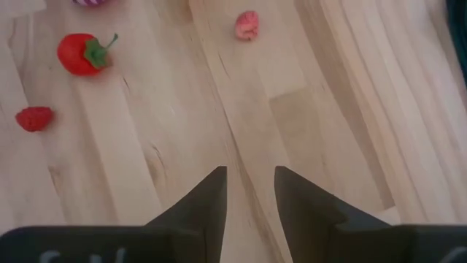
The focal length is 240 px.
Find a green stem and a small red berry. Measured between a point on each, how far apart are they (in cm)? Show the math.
Green stem: at (97, 54), depth ≈ 21.6 cm
Small red berry: at (34, 117), depth ≈ 21.8 cm
Gap in the image plane ≈ 8.3 cm
Depth gap = 21.8 - 21.6 = 0.2 cm
Distance = √(gap in the image plane² + depth gap²) = √(8.3² + 0.2²) = 8.3 cm
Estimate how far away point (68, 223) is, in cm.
22.9
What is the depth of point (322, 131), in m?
0.251
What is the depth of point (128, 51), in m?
0.243
